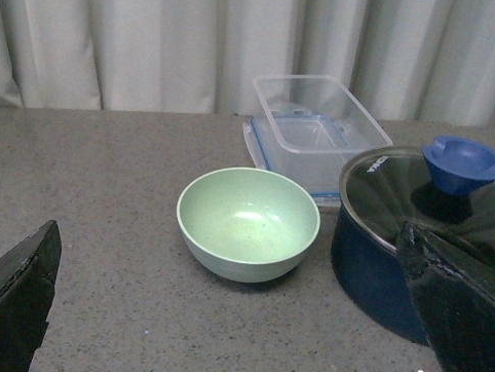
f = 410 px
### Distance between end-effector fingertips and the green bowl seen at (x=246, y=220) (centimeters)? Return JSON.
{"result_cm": 36.0}

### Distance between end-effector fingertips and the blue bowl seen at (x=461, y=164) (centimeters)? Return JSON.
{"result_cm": 31.0}

